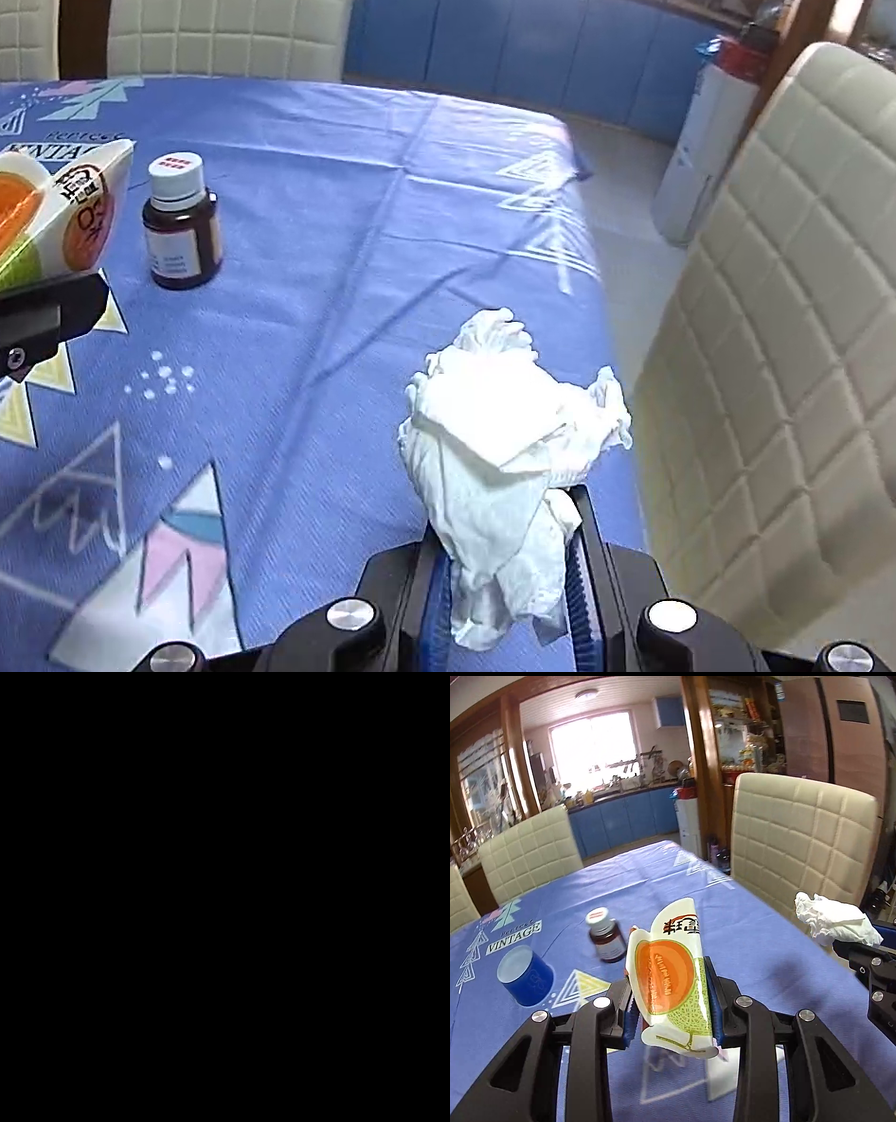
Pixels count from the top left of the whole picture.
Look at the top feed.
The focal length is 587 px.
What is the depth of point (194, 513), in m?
0.201
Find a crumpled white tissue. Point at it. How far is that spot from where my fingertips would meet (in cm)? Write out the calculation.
Where the fingertips would meet: at (514, 530), depth ≈ 12.9 cm
Crumpled white tissue: at (513, 443), depth ≈ 10.6 cm
Forward = object depth - fingertip depth = 10.6 - 12.9 = -2.3 cm
Right of the fingertips ≈ 0.0 cm
Down from the fingertips ≈ -2.3 cm
Total distance = √(forward² + right² + down²) = √((-2.3)² + 0.0² + (-2.3)²) = 3.3 cm
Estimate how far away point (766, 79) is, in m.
1.618
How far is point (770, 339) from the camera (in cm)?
44.2
